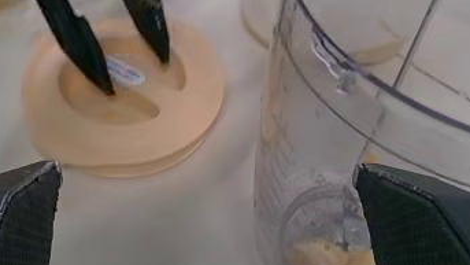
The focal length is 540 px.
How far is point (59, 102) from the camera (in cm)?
35.1
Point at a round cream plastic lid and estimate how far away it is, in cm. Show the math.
Location: (140, 131)
Endpoints: (22, 98), (222, 98)
Span in pixels = 222 − 22 = 200 px
True span ≈ 13.4 cm
Distance from the camera = focal length × true span / span in pixels = 540 × 13.4 / 200 = 36.2 cm
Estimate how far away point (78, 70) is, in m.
0.372
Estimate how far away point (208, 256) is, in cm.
30.1
